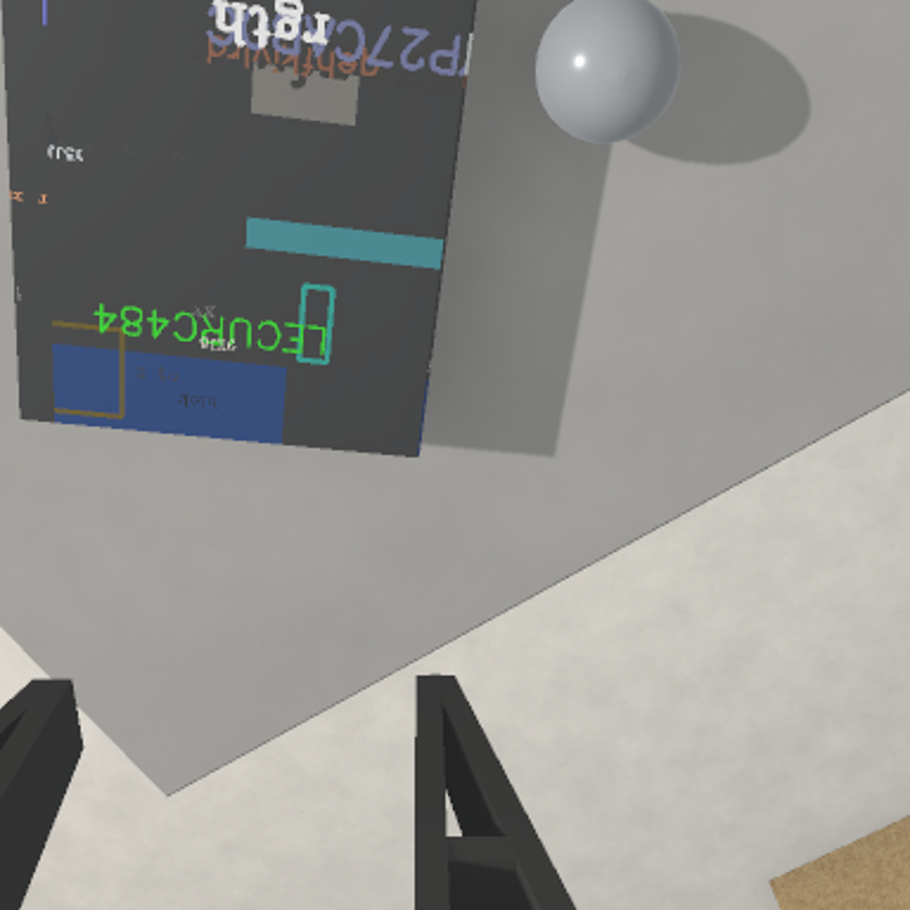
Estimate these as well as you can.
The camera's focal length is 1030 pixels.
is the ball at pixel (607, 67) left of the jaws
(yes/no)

No

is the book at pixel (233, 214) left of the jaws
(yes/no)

Yes

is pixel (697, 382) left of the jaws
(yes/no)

No

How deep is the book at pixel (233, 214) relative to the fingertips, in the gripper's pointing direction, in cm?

The gripper's remaining advance to be level with the book at pixel (233, 214) is 21.3cm.

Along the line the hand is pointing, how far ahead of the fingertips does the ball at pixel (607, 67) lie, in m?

Only counting the approach direction, the ball at pixel (607, 67) is forward of the fingertip plane by 0.208m.

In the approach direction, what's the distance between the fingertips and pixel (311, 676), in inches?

In the gripper's forward direction, the gap from the tips to pixel (311, 676) measures 9.8in.

